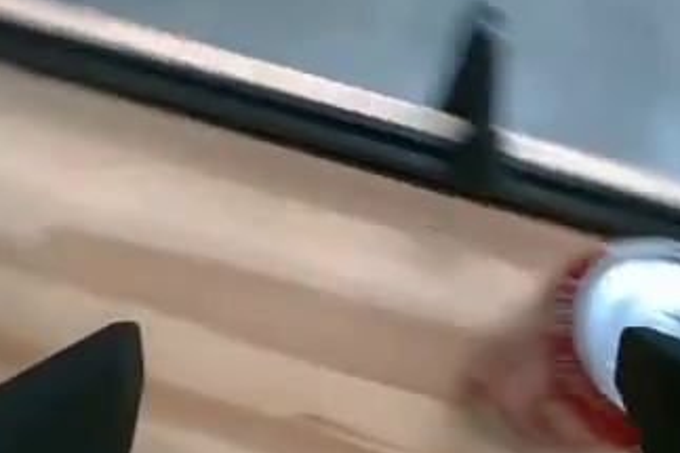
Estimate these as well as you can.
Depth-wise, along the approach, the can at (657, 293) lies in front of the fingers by 3.2in.
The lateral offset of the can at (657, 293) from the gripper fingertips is 3.3in to the right.
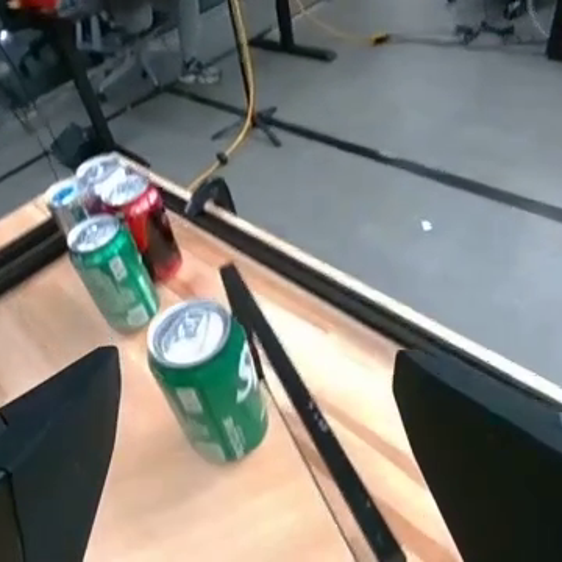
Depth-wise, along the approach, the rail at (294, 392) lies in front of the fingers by 4.8in.
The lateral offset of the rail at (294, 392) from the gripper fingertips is 1.0in to the right.
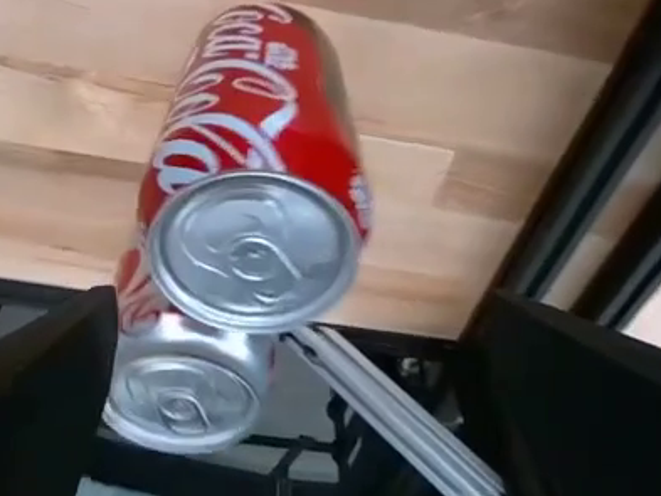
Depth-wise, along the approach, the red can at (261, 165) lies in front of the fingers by 1.2in.
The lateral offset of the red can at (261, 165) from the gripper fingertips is 0.4in to the left.
